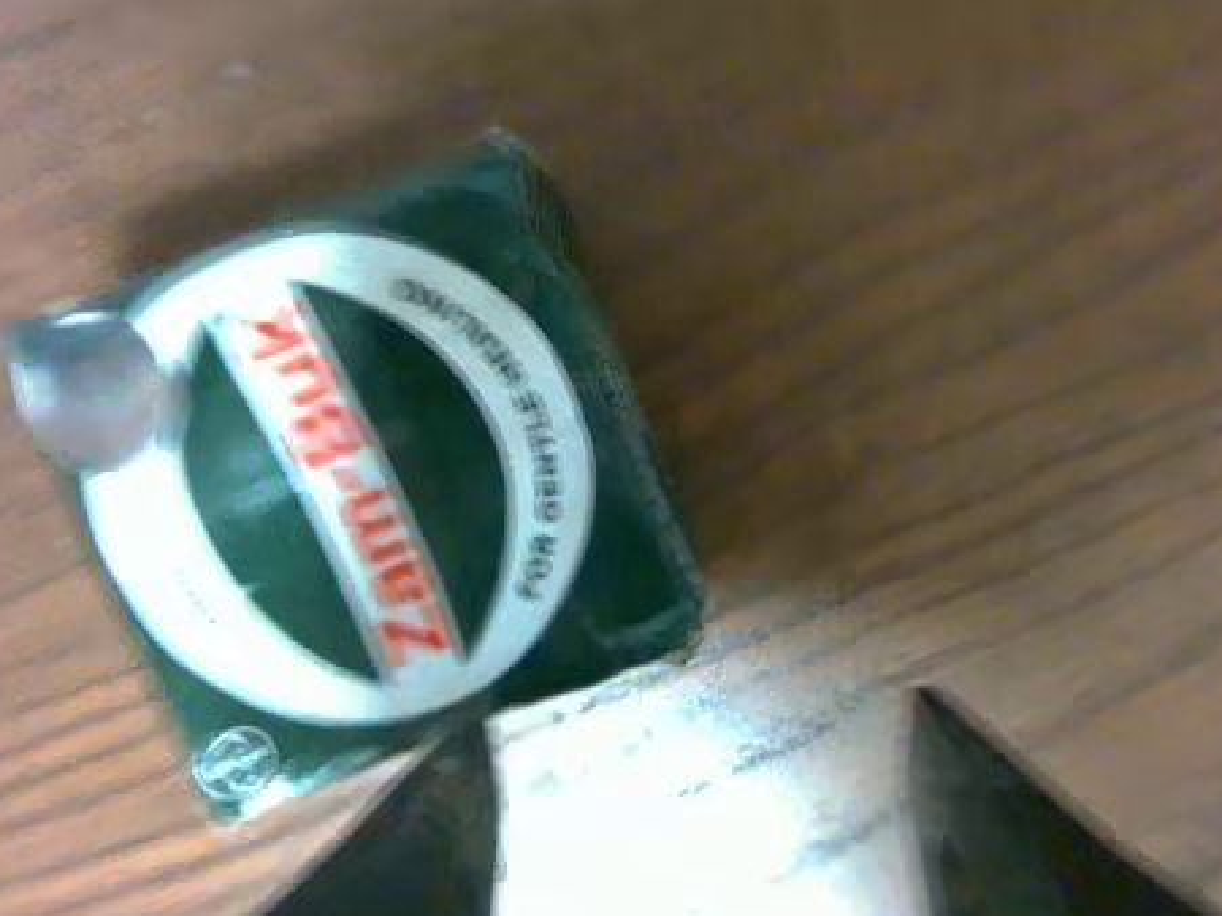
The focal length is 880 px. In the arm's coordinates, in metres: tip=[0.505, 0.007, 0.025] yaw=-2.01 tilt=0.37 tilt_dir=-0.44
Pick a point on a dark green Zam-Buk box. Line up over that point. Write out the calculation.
Dark green Zam-Buk box: pixel (391, 543)
Spot straight below the gripper: (674, 687)
Error right in the picture ≈ -0.033 m
Error up in the picture ≈ 0.025 m
Picture right, in the arm's axes = (cos(yaw), sin(yaw)) = (cos(-2.01), sin(-2.01)) = (-0.425, -0.905)
Picture up, in the arm's axes = (-sin(yaw), cos(yaw)) = (0.905, -0.425)
Move = error right * picture right + error up * picture up = -0.033 * (-0.425, -0.905) + 0.025 * (0.905, -0.425) = (0.037, 0.019) m
Target = tip + move = (0.505, 0.007) + (0.037, 0.019) = (0.542, 0.026) m
Length of the move = sqrt(0.037^2 + 0.019^2) = 0.042 m
Lined up before moving (within 0.02 m)? 0.042 >= 0.02, so no
